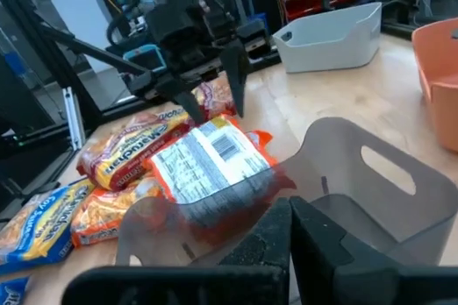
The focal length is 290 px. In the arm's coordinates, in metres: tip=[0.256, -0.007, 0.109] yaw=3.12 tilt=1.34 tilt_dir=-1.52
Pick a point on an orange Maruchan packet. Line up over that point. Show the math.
Orange Maruchan packet: at (96, 220)
Going straight down, the gripper lands: below the picture
Offset right in the picture ~ -0.228 m
Offset up in the picture ~ 0.141 m
Picture right, in the arm's axes = (cos(yaw), sin(yaw)) = (cos(3.12), sin(3.12)) = (-1.000, 0.022)
Picture up, in the arm's axes = (-sin(yaw), cos(yaw)) = (-0.022, -1.000)
Move = offset right * picture right + offset up * picture up = -0.228 * (-1.000, 0.022) + 0.141 * (-0.022, -1.000) = (0.225, -0.146) m
Goal = tip + move = (0.256, -0.007) + (0.225, -0.146) = (0.481, -0.153) m
Distance to move = sqrt(0.225**2 + (-0.146)**2) = 0.268 m
Lined up before moving (within 0.02 m)? 0.268 >= 0.02, so no
